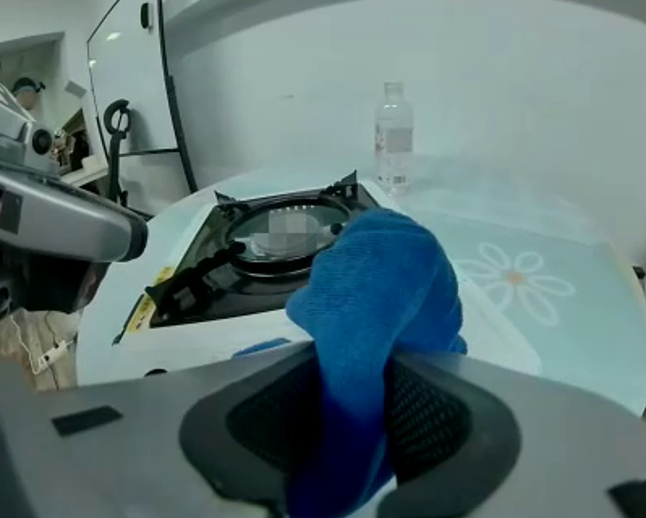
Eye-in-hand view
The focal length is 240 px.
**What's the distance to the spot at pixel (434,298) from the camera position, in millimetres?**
Approximately 94 millimetres.

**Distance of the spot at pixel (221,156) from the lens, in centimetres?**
It's 127.4 centimetres away.

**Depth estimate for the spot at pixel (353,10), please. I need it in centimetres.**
Around 58.1 centimetres.

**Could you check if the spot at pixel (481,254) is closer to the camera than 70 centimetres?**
Yes

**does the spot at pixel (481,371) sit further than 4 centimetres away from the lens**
Yes

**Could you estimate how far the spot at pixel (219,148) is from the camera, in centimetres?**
Roughly 124.8 centimetres.

